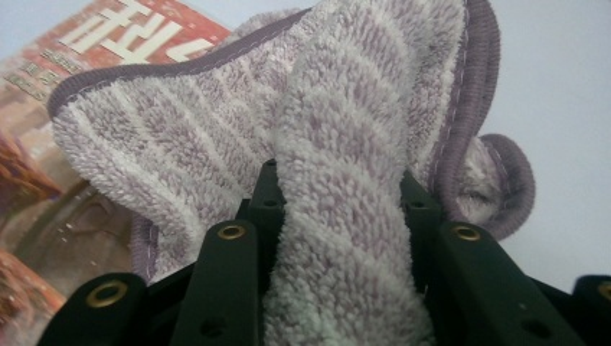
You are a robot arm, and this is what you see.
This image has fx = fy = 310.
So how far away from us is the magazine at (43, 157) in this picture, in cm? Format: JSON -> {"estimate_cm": 11.8}
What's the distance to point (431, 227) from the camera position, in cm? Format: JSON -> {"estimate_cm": 7.4}
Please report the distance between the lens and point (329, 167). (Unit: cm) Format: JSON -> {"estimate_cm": 7.8}
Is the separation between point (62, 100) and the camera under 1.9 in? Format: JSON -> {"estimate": false}
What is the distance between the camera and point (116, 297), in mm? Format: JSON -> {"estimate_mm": 53}
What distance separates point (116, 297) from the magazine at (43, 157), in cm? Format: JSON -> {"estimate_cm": 9.7}
